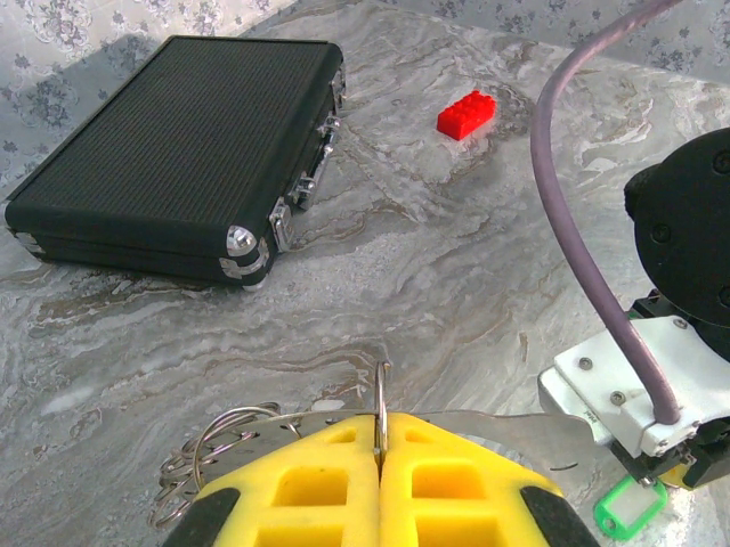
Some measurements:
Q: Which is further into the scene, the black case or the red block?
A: the red block
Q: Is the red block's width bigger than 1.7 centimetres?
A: yes
